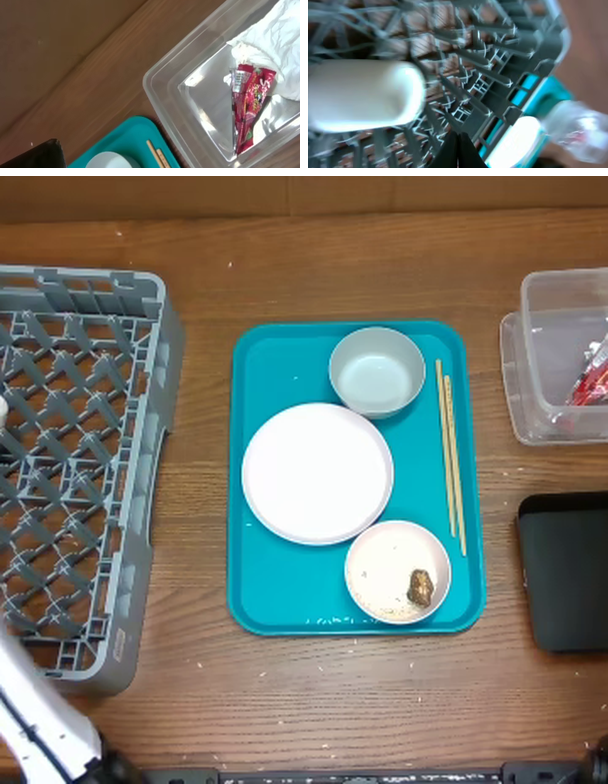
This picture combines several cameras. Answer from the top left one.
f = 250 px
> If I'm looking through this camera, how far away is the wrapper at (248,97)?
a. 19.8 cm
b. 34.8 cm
b. 34.8 cm
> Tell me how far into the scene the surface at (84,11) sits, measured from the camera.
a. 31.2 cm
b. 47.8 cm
b. 47.8 cm
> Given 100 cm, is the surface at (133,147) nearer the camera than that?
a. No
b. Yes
b. Yes
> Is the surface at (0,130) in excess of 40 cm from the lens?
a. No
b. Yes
b. Yes
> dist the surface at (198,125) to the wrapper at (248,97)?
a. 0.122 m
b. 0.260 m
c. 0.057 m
a. 0.122 m
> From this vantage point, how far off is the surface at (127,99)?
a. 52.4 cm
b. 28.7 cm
a. 52.4 cm
